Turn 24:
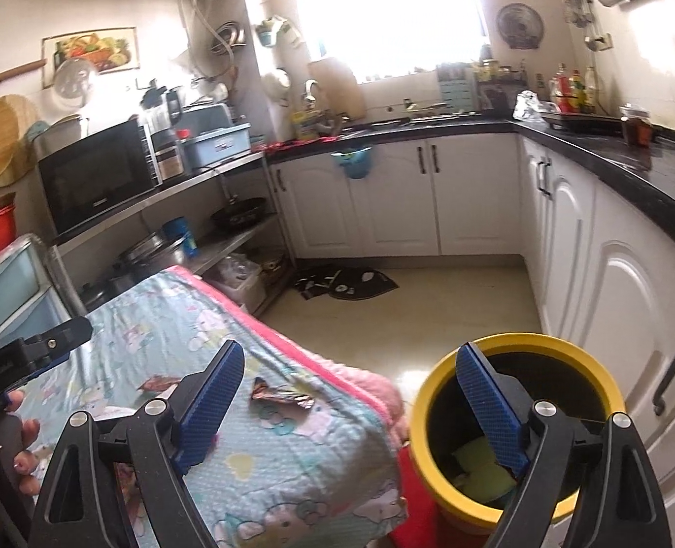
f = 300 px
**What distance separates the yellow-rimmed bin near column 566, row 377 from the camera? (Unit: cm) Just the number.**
31.1

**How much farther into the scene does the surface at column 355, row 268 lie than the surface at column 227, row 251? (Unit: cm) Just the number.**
37.9

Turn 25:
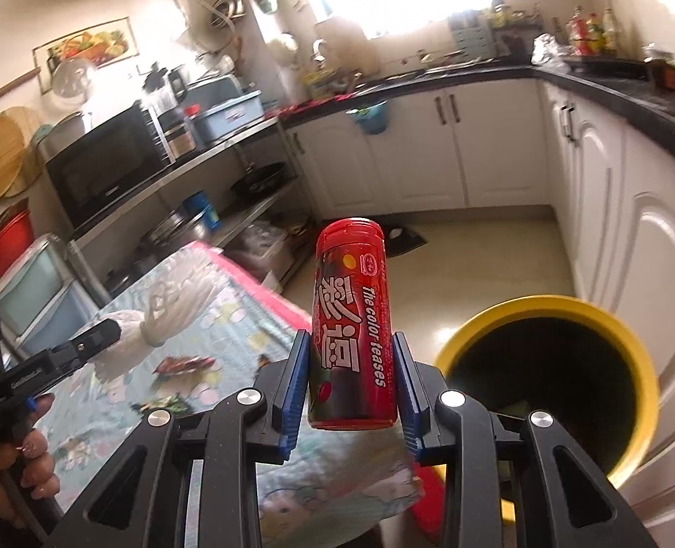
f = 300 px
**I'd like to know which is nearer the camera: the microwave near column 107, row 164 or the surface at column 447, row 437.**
surface at column 447, row 437

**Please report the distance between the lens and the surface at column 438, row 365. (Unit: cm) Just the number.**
31.0

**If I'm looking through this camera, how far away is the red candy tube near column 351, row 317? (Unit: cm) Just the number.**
11.0

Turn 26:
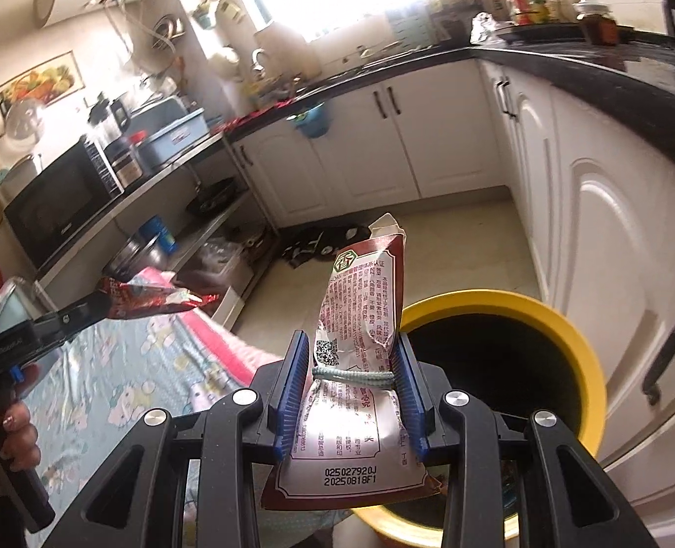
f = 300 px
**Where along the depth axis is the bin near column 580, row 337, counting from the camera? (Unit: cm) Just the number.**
21.6

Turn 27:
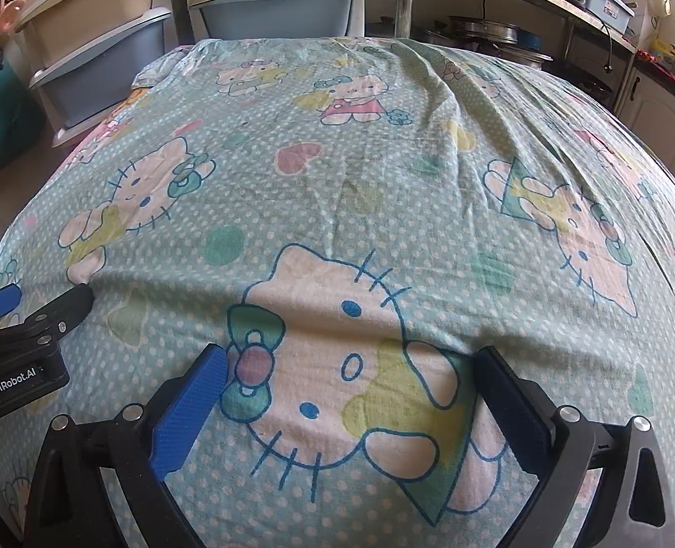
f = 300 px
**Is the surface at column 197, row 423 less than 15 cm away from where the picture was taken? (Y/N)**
Y

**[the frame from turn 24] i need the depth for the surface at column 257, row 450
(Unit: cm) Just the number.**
26.3

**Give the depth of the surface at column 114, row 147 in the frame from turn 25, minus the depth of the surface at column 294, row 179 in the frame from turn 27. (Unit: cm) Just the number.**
57.5

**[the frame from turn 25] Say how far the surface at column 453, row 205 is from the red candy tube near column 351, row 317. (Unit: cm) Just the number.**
143.2

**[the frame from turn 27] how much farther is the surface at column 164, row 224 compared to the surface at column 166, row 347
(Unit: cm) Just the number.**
3.1

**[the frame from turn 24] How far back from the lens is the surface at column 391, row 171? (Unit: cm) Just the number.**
133.5

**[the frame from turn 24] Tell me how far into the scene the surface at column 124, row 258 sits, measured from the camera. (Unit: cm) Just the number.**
102.9

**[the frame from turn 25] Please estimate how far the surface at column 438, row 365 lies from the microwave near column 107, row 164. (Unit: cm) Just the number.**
104.4

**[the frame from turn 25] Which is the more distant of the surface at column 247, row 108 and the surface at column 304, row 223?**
surface at column 304, row 223

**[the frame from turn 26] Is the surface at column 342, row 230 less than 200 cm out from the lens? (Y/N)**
Y

